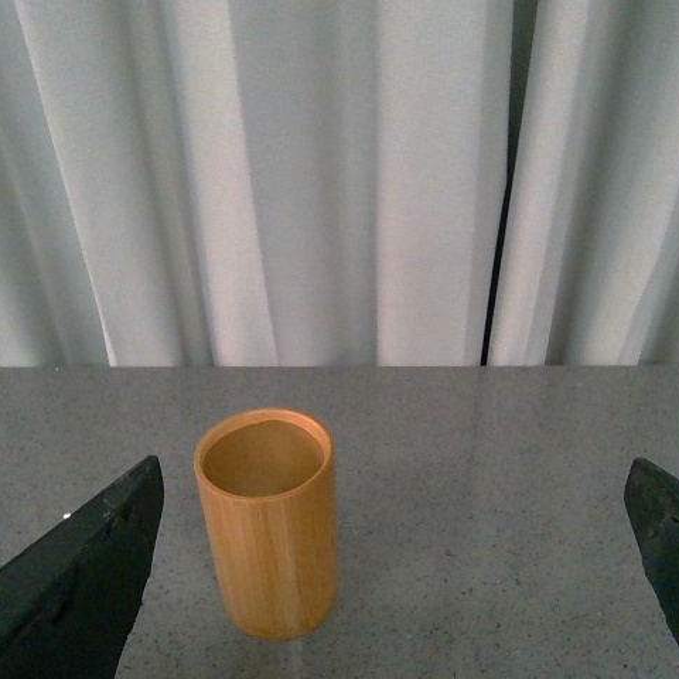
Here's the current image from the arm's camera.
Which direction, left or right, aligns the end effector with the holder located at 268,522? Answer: It's left for the holder located at 268,522.
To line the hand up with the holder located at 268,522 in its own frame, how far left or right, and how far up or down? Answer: Move the gripper 1.8 inches to the left and 6.5 inches down.
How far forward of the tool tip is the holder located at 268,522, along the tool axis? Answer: Approx. 5.5 inches.
